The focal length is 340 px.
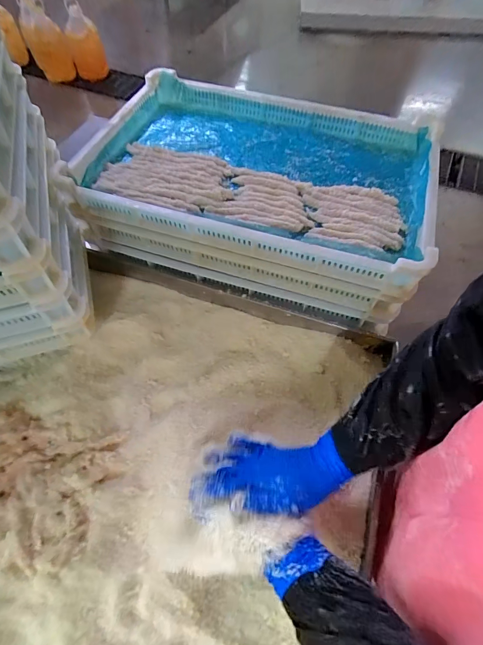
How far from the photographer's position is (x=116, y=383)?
1.892ft

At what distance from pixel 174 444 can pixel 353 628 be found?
31.0cm

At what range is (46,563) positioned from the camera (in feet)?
1.372

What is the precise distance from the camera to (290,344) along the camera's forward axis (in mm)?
607

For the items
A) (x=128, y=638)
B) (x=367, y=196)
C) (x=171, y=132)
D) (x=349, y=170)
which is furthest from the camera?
(x=171, y=132)

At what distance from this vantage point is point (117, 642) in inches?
15.34

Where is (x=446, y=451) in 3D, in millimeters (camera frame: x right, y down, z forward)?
(173, 109, 286)

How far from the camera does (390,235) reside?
521 mm

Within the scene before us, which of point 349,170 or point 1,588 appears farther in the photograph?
point 349,170

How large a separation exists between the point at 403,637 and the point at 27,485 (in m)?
0.467

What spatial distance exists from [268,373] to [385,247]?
27.6 centimetres

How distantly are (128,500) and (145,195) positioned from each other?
0.475m

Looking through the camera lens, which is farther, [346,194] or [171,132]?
[171,132]

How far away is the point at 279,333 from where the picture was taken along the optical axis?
2.034 ft

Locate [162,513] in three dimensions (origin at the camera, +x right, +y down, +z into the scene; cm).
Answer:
(-10.7, 26.0, 46.2)

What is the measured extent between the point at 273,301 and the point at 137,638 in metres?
0.486

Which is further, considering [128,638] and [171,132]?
[171,132]

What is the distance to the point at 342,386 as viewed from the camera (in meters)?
0.551

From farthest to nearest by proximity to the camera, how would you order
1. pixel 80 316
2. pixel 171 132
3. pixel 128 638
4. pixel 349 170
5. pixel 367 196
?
pixel 171 132 > pixel 349 170 > pixel 367 196 > pixel 80 316 > pixel 128 638

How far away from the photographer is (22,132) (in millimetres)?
481

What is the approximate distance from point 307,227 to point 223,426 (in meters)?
0.340

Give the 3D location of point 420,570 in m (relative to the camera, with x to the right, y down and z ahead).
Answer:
(0.151, 0.209, 0.286)

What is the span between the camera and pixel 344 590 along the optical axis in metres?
0.307
